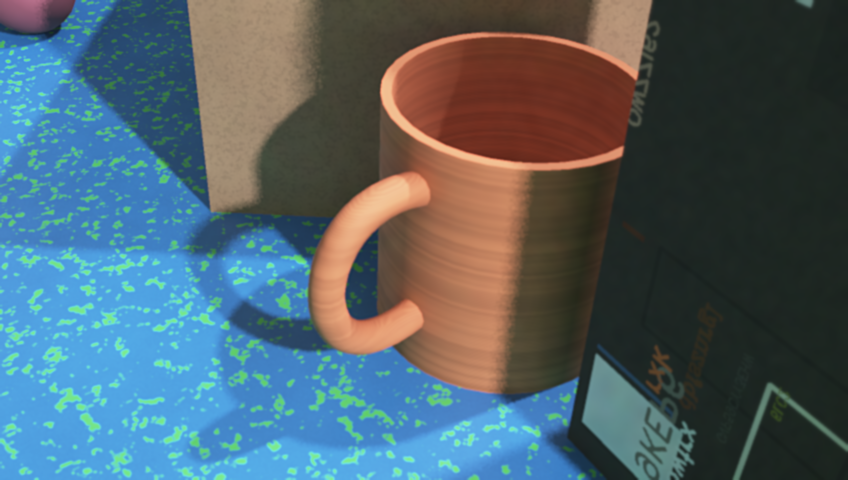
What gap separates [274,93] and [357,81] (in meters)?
0.029

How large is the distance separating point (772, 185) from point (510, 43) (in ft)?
0.447

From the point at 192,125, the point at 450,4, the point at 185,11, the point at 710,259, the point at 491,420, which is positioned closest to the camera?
the point at 710,259

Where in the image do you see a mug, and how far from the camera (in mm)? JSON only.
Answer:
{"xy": [479, 222], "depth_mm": 258}

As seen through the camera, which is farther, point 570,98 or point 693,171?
point 570,98

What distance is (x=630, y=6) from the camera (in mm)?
309

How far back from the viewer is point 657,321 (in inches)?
9.05

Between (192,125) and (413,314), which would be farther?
(192,125)

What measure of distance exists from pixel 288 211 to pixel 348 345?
10.5cm

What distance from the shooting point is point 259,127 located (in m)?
0.340

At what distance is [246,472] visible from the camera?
267mm

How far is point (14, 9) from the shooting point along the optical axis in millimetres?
446

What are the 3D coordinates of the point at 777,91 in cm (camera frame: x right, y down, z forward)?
(6.5, -2.7, 18.0)

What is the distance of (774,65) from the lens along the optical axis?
17.9 cm

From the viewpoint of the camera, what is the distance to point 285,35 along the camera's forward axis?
318 mm

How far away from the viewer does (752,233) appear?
7.70 inches

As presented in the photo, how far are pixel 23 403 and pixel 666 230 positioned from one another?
0.189m

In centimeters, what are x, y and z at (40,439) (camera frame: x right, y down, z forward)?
(-10.7, 5.6, 27.3)
